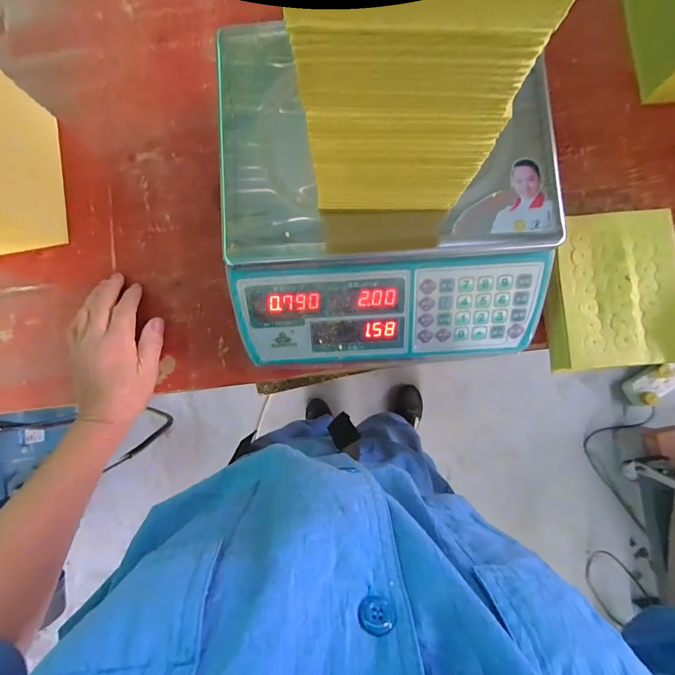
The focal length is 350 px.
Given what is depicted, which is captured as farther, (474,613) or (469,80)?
(469,80)

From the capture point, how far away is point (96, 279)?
412 millimetres

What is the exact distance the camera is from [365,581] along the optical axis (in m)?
0.17

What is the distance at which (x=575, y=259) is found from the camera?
1.199ft

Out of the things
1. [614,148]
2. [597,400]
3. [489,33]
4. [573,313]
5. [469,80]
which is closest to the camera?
[489,33]

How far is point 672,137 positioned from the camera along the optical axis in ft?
1.34

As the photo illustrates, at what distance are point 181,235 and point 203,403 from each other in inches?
36.72

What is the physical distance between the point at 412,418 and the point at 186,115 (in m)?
1.05

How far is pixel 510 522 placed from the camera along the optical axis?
1.16 meters

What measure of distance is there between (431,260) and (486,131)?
4.66 inches

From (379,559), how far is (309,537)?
0.04m

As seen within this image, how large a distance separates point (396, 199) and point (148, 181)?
0.31 meters

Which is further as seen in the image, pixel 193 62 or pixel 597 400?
pixel 597 400

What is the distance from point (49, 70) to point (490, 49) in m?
0.54

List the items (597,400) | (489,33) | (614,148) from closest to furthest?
1. (489,33)
2. (614,148)
3. (597,400)

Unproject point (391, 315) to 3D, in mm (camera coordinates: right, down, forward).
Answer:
(53, -22, 345)

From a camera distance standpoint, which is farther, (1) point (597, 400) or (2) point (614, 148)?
(1) point (597, 400)

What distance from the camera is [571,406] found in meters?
1.20

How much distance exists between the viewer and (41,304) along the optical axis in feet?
1.36

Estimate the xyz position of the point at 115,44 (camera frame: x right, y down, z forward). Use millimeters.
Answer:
(-275, -364, 435)

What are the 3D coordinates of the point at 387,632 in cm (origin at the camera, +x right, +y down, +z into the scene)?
(2.2, 12.8, 15.2)

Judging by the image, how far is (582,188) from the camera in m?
0.41

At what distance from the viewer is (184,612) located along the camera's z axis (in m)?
0.14
